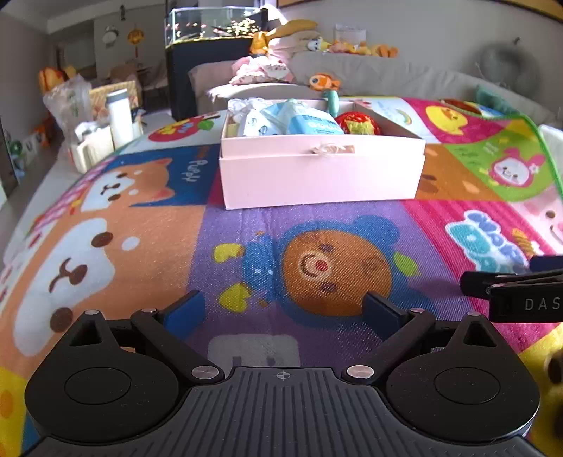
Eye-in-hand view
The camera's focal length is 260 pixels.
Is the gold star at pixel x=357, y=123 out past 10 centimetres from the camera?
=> yep
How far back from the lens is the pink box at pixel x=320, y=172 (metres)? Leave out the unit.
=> 0.228
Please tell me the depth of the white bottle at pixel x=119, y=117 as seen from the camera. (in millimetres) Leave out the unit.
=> 557
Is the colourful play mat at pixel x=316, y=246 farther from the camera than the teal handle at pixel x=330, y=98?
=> nope
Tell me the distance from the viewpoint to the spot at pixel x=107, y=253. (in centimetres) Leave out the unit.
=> 18.3
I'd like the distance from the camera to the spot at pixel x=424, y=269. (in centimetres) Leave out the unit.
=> 17.9
